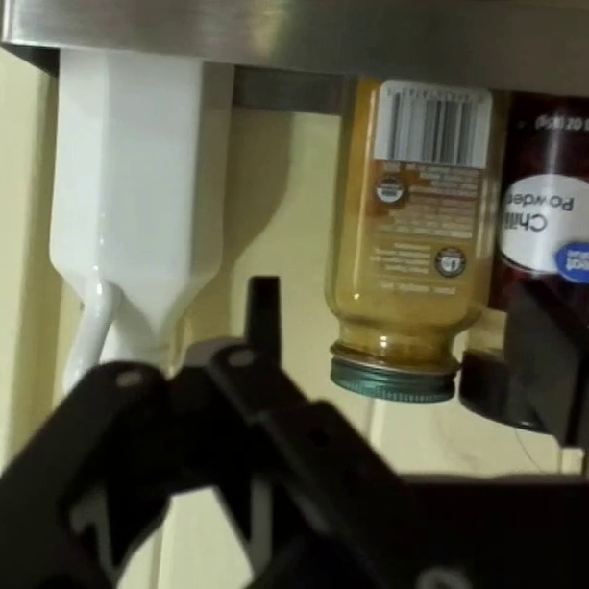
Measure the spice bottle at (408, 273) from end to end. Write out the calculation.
True size ≈ 9.8 cm
Opposite edges: (395, 399), (428, 85)
Apparent size = sqrt((428 - 395)^2 + (399 - 85)^2) = 316 px
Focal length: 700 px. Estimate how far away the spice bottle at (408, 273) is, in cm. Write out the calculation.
Distance = focal length * true size / apparent size = 700 * 9.8 / 316 = 21.7 cm
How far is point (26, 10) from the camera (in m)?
0.205
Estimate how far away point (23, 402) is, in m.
0.284
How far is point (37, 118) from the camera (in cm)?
27.4
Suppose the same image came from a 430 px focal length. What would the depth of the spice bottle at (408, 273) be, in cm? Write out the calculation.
Distance = focal length * true size / apparent size = 430 * 9.8 / 316 = 13.3 cm
